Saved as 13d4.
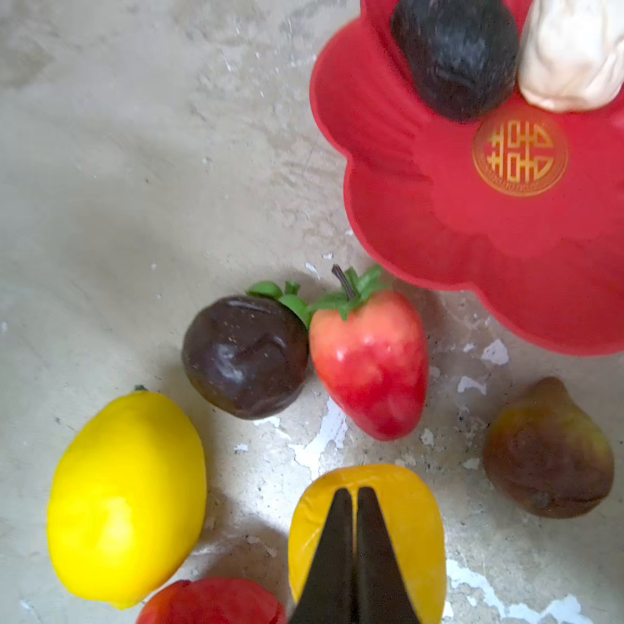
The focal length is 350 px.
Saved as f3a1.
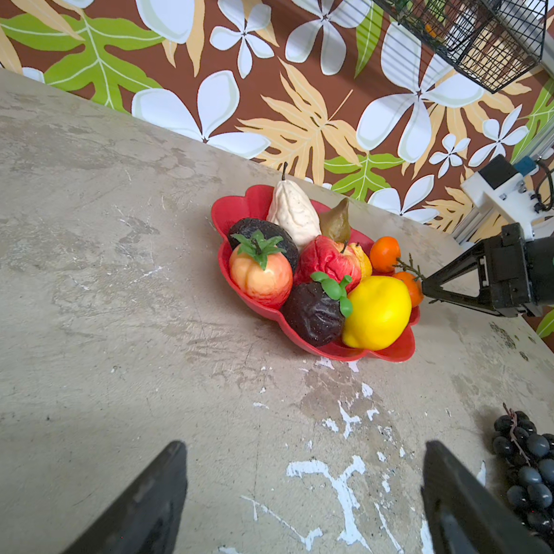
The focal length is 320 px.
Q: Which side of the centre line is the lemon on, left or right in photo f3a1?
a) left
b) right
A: b
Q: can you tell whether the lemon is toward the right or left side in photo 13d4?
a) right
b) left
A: b
